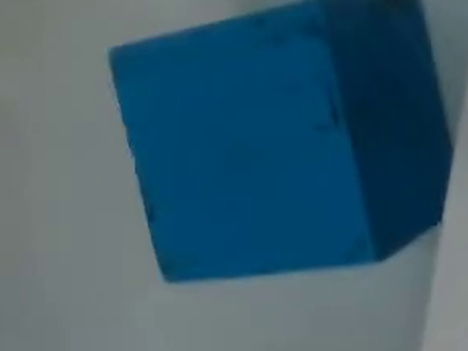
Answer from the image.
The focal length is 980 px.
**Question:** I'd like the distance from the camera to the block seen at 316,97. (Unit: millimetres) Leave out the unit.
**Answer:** 183

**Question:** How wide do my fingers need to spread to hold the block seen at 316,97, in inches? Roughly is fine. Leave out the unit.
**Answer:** 3

